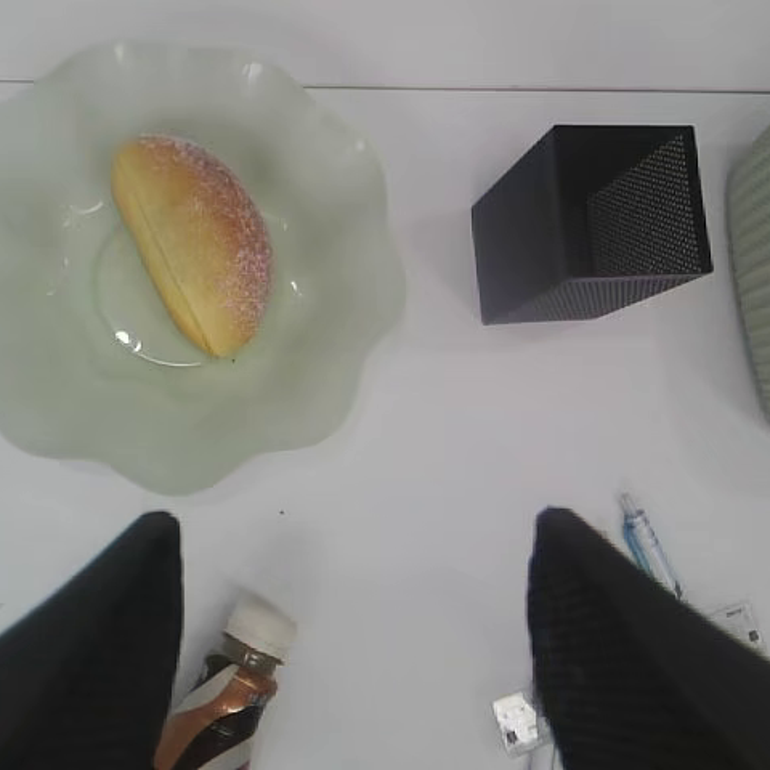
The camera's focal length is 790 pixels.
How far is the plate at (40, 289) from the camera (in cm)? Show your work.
Real span ≈ 21.2 cm
Edge pixels: (107, 462), (234, 50)
Apparent span = sqrt((234 - 107)^2 + (462 - 50)^2) = 431 px
Depth = focal length * real span / apparent span = 790 * 21.2 / 431 = 38.9 cm
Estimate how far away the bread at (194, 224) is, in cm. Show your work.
Real span ≈ 10.9 cm
Edge pixels: (151, 137), (251, 338)
Apparent span = sqrt((251 - 151)^2 + (338 - 137)^2) = 225 px
Depth = focal length * real span / apparent span = 790 * 10.9 / 225 = 38.3 cm
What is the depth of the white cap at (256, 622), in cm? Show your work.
Real span ≈ 3.2 cm
Edge pixels: (233, 611), (293, 641)
Apparent span = sqrt((293 - 233)^2 + (641 - 611)^2) = 67 px
Depth = focal length * real span / apparent span = 790 * 3.2 / 67 = 37.7 cm
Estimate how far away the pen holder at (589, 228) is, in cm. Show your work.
Real span ≈ 12.3 cm
Edge pixels: (474, 231), (702, 209)
Apparent span = sqrt((702 - 474)^2 + (231 - 209)^2) = 229 px
Depth = focal length * real span / apparent span = 790 * 12.3 / 229 = 42.4 cm
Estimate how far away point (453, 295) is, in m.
0.46
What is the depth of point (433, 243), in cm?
45.9
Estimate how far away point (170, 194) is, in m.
0.37
